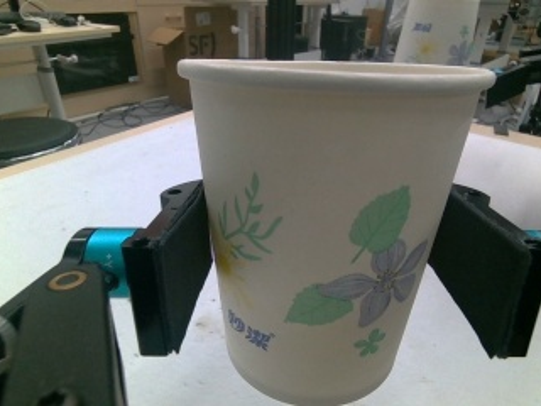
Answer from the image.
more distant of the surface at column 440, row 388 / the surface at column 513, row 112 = surface at column 513, row 112
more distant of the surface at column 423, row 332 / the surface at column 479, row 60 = surface at column 479, row 60
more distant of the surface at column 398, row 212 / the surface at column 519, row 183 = surface at column 519, row 183
